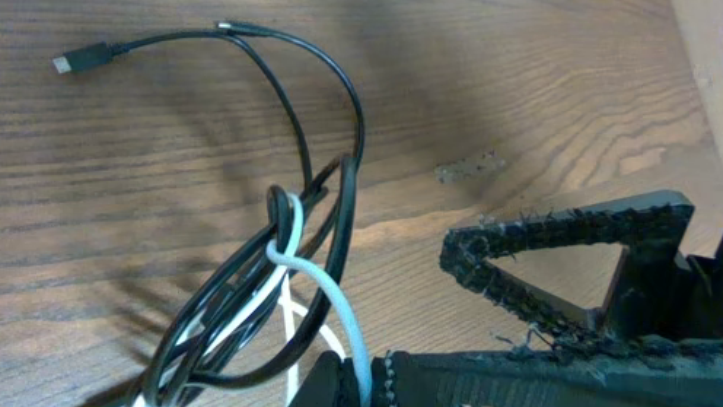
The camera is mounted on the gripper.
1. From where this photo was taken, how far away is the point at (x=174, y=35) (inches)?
approx. 11.0 in
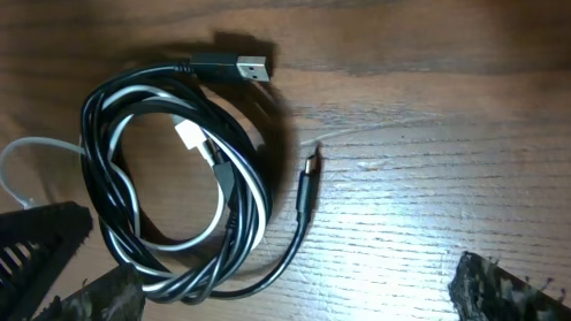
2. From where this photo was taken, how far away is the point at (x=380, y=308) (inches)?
approx. 7.1 in
